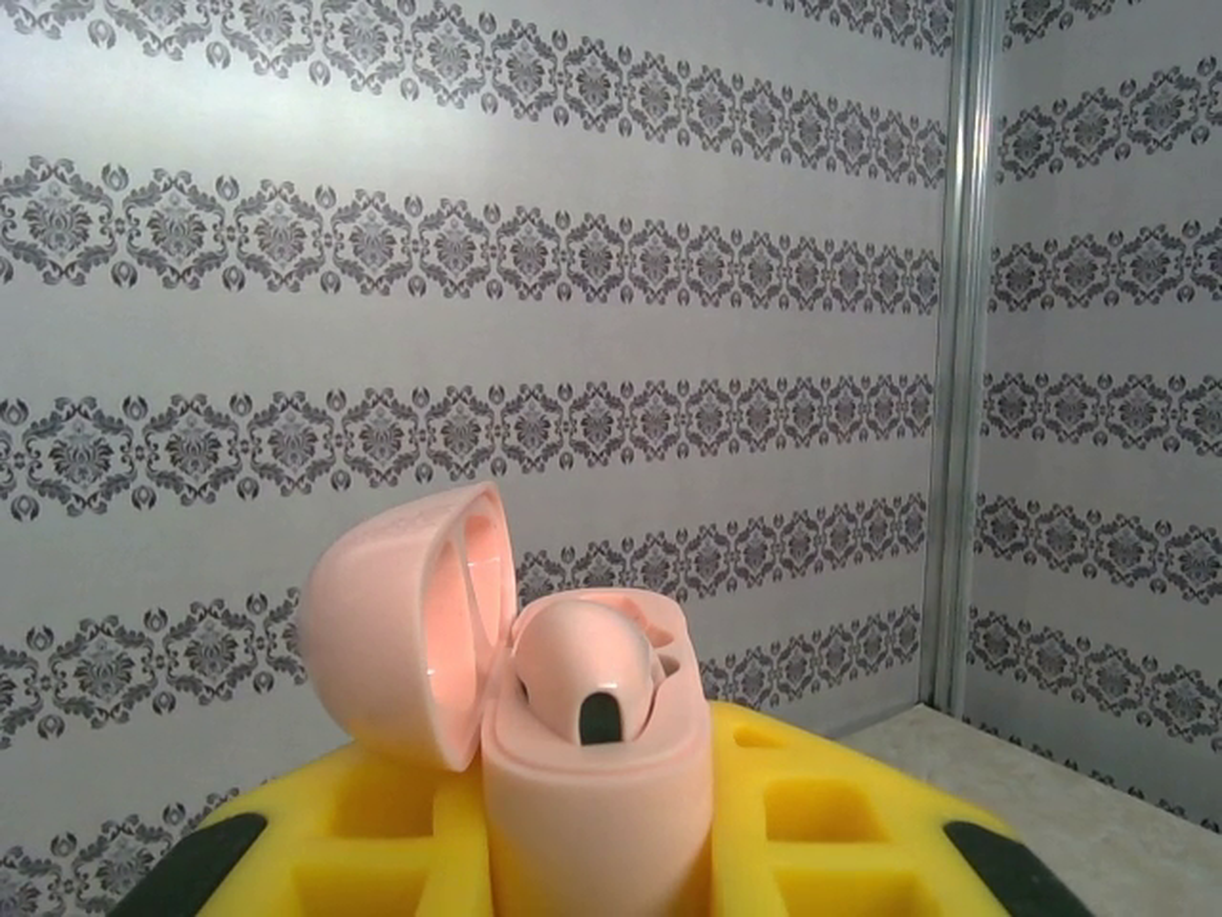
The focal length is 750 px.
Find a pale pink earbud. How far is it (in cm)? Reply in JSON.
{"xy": [587, 667], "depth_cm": 6.3}
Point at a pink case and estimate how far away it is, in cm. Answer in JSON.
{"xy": [422, 660], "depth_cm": 6.0}
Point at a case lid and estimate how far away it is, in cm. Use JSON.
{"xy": [409, 602], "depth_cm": 6.1}
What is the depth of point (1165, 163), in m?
0.66
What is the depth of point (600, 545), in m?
0.64
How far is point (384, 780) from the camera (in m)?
0.07
